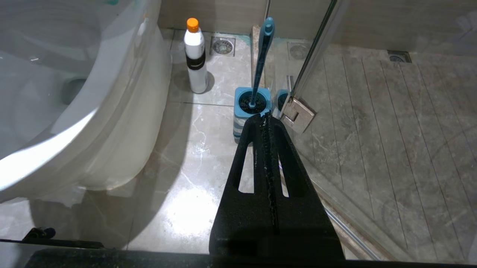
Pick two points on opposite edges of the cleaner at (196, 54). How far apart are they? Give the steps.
Physical span ≈ 5.6 cm
Opposite edges: (185, 56), (205, 54)
Span in the image = sqrt((205 - 185)^2 + (56 - 54)^2) = 20 px
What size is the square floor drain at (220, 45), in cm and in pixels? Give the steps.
Physical span ≈ 9.4 cm
Opposite edges: (210, 45), (234, 47)
Span in the image = sqrt((234 - 210)^2 + (47 - 45)^2) = 24 px
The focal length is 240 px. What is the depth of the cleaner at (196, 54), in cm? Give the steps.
Distance from the camera = focal length * physical span / span in the image = 240 * 5.6 / 20 = 67.2 cm
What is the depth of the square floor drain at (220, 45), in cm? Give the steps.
Distance from the camera = focal length * physical span / span in the image = 240 * 9.4 / 24 = 94.0 cm
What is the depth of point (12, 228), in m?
0.626
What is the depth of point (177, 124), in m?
0.784
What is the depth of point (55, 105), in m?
0.549
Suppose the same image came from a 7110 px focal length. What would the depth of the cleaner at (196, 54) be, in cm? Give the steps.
Distance from the camera = focal length * physical span / span in the image = 7110 * 5.6 / 20 = 1990.8 cm
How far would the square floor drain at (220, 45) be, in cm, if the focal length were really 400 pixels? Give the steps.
Distance from the camera = focal length * physical span / span in the image = 400 * 9.4 / 24 = 156.7 cm
